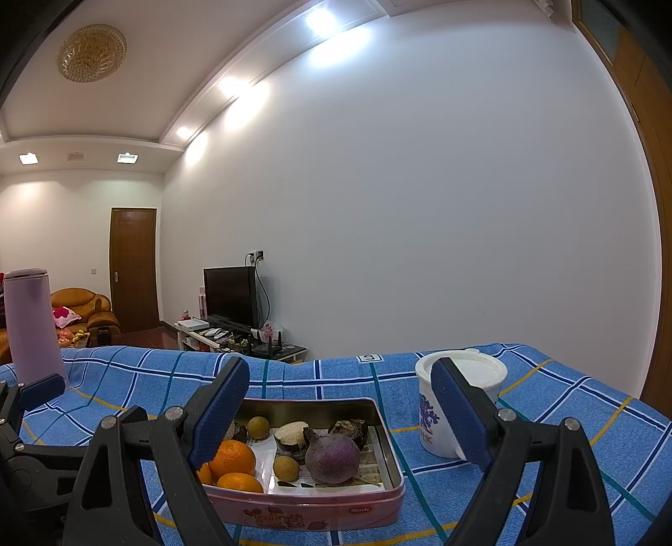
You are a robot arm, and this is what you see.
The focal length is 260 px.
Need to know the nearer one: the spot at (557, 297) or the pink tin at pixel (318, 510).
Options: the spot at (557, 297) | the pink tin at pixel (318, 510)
the pink tin at pixel (318, 510)
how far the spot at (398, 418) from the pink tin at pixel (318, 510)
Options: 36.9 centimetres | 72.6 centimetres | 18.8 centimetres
18.8 centimetres
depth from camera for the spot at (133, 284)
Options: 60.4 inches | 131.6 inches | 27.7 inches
131.6 inches
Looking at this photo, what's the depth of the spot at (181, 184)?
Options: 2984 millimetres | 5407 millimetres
2984 millimetres
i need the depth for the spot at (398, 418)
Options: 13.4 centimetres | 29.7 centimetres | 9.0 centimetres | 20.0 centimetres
29.7 centimetres
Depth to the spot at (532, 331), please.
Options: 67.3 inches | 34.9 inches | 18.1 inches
34.9 inches
